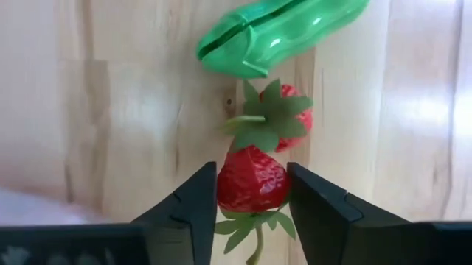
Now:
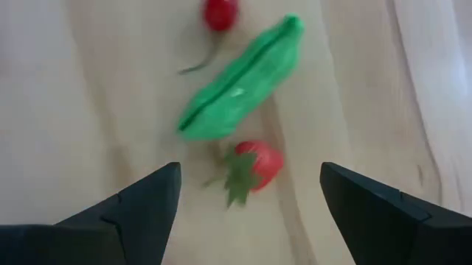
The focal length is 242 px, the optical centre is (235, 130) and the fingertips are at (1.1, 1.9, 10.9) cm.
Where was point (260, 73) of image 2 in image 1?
[324, 5]
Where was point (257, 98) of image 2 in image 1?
[306, 40]
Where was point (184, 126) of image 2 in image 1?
[208, 48]
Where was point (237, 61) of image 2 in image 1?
out of view
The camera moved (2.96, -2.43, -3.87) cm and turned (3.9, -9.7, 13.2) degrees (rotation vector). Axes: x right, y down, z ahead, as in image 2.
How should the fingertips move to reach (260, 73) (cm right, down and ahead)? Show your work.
In image 1: (324, 5)
Lens distortion: small
With the camera's turn undone = (324, 5) rotated by (-3.9, 9.7, -13.2) degrees = (338, -5)
Shift in x = 338 - 260 = 78 px
Pixels from centre = 338 - 235 = 103 px
Depth = (focal length × move right - pixels from centre × move ahead) / shift = (242 × 2.96 - 103 × (-3.87)) / 78 = (716.32 - (-398.61)) / 78 = 1114.93 / 78 = 14.3 cm
Right of the camera = (x - centre x) × depth / focal length = (260 - 235) × 14.3 / 242 = 1.5 cm
Down from the camera = (y - centre y) × depth / focal length = (73 - 130) × 14.3 / 242 = -3.4 cm
Offset = (right, down, depth) - fingertips = (1.5, -3.4, 14.3) - (1.1, 1.9, 10.9) = (0.4, -5.3, 3.4) cm
Would closing now pinch that exact spot? no
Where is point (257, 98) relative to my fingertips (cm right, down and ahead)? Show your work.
In image 1: (306, 40)
Lens distortion: small
With the camera's turn undone = (306, 40) rotated by (-3.9, 9.7, -13.2) degrees = (328, 35)
Shift in x = 328 - 257 = 71 px
Pixels from centre = 328 - 235 = 93 px
Depth = (focal length × move right - pixels from centre × move ahead) / shift = (242 × 2.96 - 93 × (-3.87)) / 71 = (716.32 - (-359.91)) / 71 = 1076.23 / 71 = 15.2 cm
Right of the camera = (x - centre x) × depth / focal length = (257 - 235) × 15.2 / 242 = 1.4 cm
Down from the camera = (y - centre y) × depth / focal length = (98 - 130) × 15.2 / 242 = -2.0 cm
Offset = (right, down, depth) - fingertips = (1.4, -2.0, 15.2) - (1.1, 1.9, 10.9) = (0.3, -3.9, 4.3) cm
Would closing now pinch that exact spot? no
